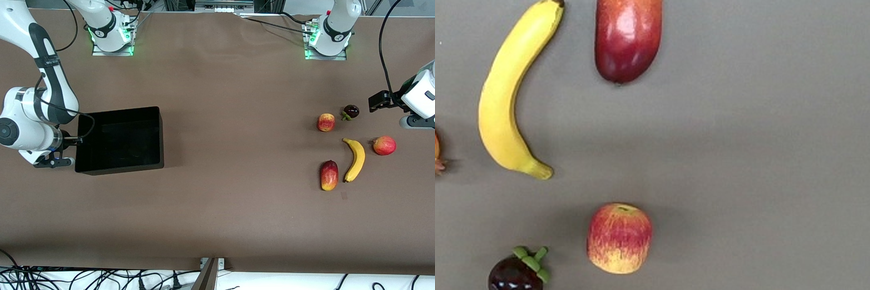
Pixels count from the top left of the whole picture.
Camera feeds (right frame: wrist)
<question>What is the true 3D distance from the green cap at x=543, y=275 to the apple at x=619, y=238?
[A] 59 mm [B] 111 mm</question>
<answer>B</answer>
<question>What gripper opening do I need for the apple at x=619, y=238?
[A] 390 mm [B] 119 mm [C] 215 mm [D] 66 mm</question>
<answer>D</answer>
